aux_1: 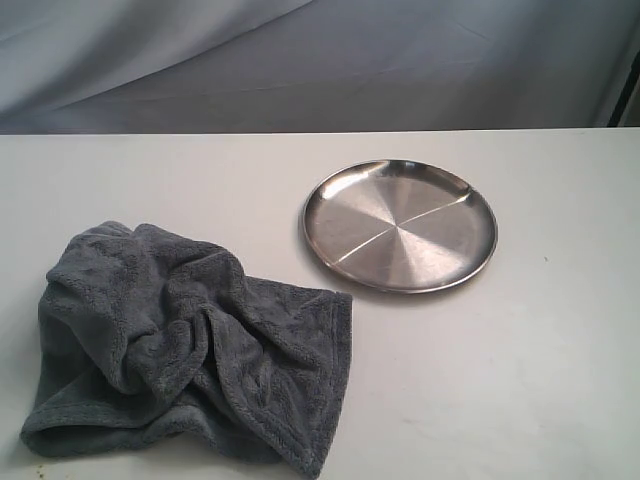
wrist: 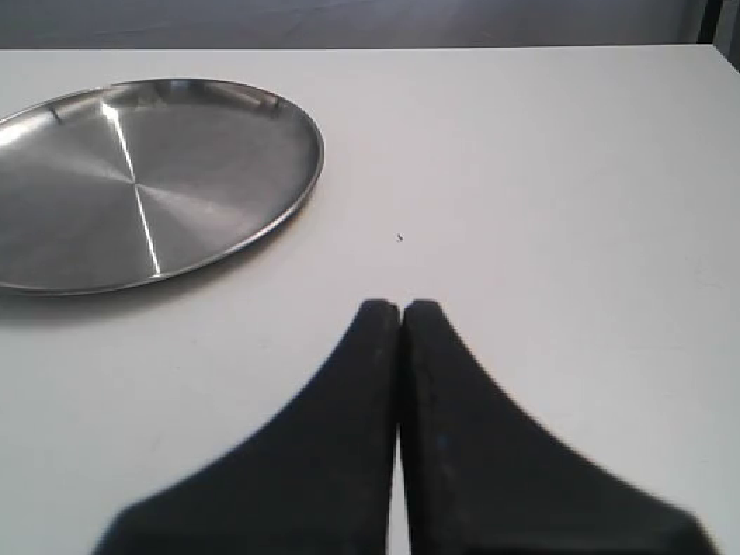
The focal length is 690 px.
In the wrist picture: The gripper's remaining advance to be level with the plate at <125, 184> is 33.5 centimetres.
